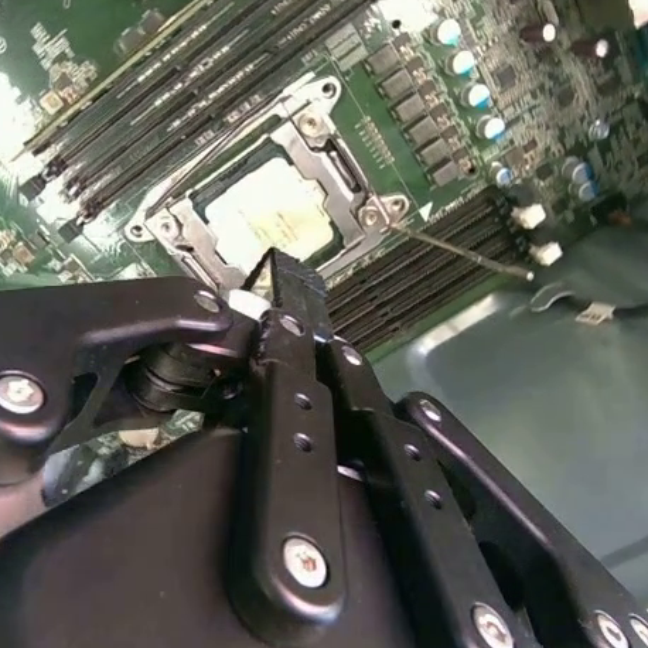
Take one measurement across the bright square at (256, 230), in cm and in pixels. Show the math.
True size ≈ 4.8 cm
Edge pixels: (221, 254), (319, 189)
Apparent size = √((319 − 221)² + (254 − 189)²) = 118 px
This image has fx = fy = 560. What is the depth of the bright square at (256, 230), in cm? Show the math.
Distance = focal length × true size / apparent size = 560 × 4.8 / 118 = 22.8 cm
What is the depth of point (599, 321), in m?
0.215
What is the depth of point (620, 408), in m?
0.184
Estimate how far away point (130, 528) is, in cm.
6.6
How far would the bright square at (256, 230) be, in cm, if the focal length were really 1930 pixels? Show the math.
Distance = focal length × true size / apparent size = 1930 × 4.8 / 118 = 78.5 cm
